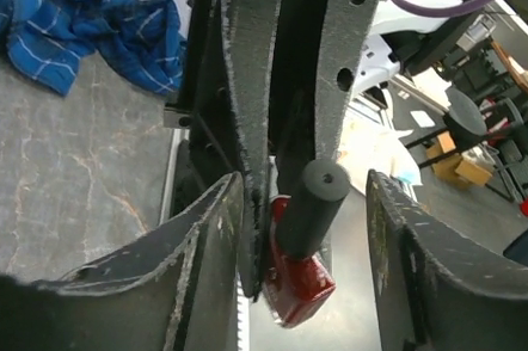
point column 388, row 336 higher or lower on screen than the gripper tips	Lower.
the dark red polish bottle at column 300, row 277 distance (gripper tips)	0.033 metres.
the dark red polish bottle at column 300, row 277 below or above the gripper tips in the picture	Below.
